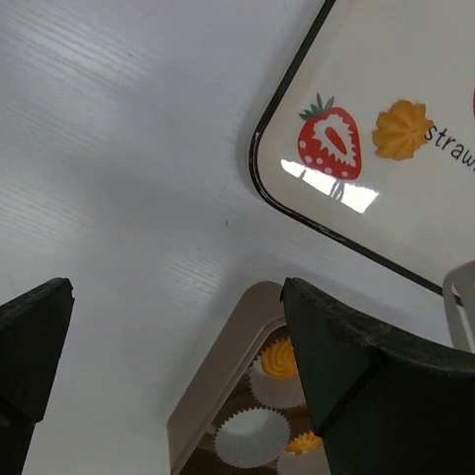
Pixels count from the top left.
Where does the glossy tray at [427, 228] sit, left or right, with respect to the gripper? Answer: Right.
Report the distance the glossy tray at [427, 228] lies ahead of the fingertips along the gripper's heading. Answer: Approximately 12.7 centimeters.
